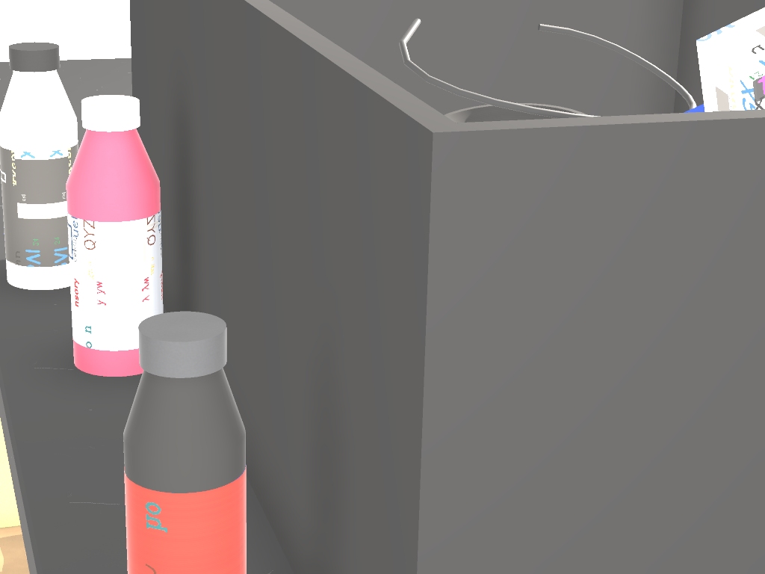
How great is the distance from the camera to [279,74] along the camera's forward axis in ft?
1.900

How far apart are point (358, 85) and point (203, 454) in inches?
5.37

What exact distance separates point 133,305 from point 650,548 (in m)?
0.398

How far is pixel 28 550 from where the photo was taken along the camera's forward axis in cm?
66.1

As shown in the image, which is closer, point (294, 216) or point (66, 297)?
point (294, 216)

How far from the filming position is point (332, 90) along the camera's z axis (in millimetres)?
506

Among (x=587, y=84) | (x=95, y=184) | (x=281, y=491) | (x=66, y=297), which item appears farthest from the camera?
(x=587, y=84)

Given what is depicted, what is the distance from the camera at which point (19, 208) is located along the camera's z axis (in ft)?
3.035

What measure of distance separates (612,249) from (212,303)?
1.161 ft

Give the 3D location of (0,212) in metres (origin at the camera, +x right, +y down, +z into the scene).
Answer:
(-0.278, -0.054, 1.099)

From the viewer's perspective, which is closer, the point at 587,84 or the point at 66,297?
the point at 66,297

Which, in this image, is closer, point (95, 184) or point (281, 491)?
point (281, 491)

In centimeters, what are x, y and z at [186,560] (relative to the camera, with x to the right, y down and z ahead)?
(-6.8, 9.5, 52.3)

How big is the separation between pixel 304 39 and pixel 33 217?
1.406 ft

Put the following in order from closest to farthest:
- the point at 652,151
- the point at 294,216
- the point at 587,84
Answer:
the point at 652,151 → the point at 294,216 → the point at 587,84

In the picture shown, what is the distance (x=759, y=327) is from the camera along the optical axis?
0.461m

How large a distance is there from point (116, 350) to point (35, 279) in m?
0.156

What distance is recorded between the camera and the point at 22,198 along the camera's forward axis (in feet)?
3.025

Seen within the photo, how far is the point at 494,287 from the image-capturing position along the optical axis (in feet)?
1.408

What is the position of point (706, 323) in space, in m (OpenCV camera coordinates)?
(0.098, 0.011, 0.454)

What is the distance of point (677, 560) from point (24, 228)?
56.1cm

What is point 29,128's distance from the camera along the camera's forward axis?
2.977ft

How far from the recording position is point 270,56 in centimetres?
59.0
